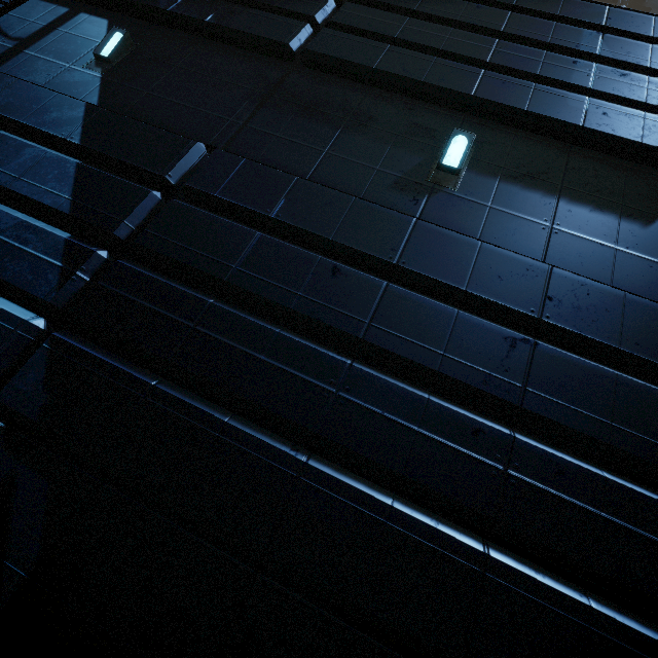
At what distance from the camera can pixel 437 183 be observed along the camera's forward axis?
424 cm

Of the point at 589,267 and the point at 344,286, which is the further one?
the point at 589,267

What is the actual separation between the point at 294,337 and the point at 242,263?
102 cm

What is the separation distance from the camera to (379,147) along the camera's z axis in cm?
452

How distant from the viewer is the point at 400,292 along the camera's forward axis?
10.9ft

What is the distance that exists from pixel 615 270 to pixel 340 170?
3460 mm

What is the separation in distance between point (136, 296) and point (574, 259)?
4.80 m

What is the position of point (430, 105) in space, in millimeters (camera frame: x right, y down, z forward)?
(1510, -3335, 4906)

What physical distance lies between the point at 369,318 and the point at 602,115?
459cm

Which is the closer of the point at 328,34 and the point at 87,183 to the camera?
the point at 87,183

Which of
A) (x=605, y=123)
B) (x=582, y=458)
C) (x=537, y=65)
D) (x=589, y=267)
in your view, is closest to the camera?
(x=582, y=458)

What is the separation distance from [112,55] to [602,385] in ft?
26.1

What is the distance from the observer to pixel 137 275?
11.1 feet

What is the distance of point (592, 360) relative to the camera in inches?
129

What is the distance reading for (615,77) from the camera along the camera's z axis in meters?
4.89

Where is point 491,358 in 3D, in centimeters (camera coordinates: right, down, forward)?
(151, 27, 306)

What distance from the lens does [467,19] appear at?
552 centimetres

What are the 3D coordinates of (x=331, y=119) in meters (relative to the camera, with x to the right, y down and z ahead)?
(0.04, -3.02, 4.75)

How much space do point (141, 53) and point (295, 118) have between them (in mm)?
3021

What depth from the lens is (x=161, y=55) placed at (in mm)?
5359

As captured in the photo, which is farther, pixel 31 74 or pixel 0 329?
pixel 31 74

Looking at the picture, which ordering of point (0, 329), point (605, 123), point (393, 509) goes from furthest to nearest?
point (605, 123) → point (0, 329) → point (393, 509)

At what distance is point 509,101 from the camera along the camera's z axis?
4.62 metres
